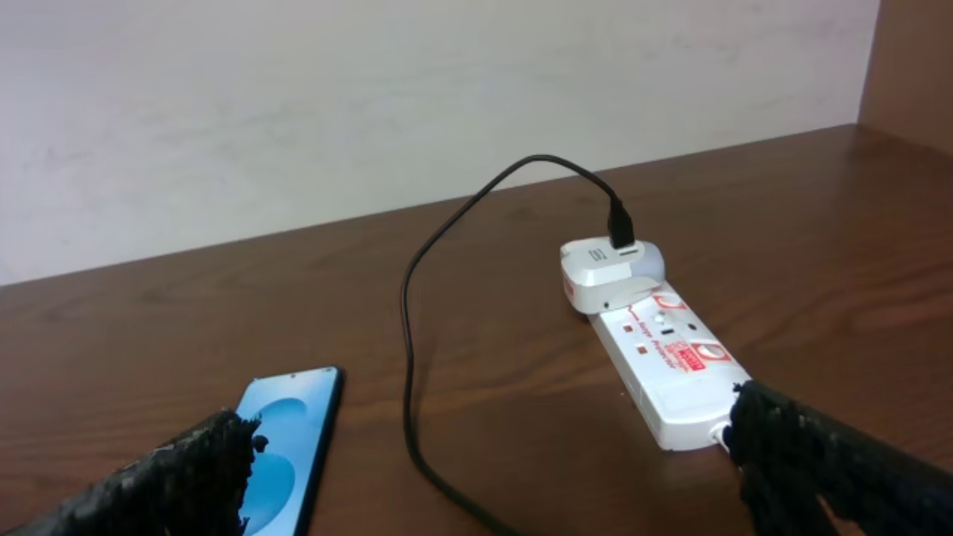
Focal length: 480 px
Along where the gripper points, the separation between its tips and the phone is 7.6 inches.
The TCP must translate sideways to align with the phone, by 4.9 inches left.
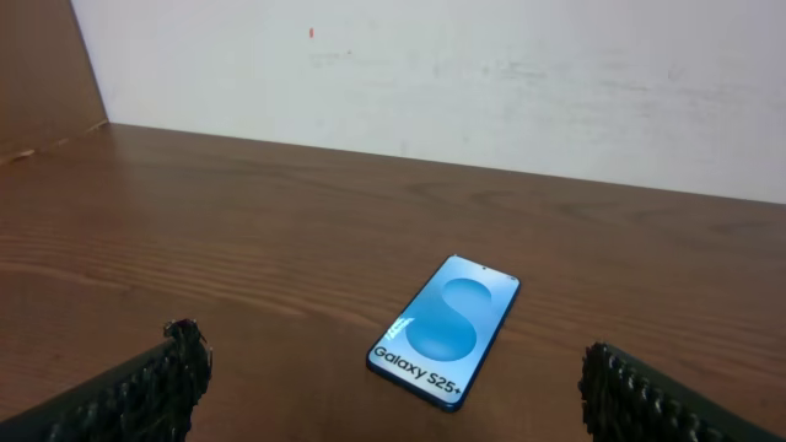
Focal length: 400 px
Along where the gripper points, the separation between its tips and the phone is 5.8 inches.
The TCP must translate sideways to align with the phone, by 0.9 inches right.
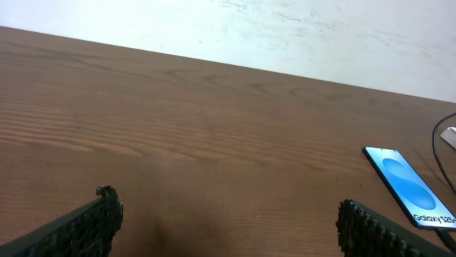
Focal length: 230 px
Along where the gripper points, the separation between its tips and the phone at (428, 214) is 6.7 inches.
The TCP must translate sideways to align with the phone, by 11.2 inches right.
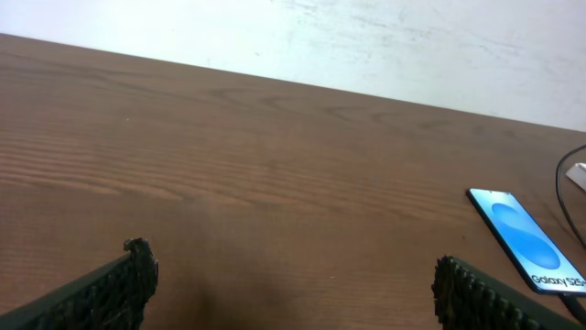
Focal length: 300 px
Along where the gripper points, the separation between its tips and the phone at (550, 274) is 6.7 inches.
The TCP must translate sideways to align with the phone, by 11.2 inches right.
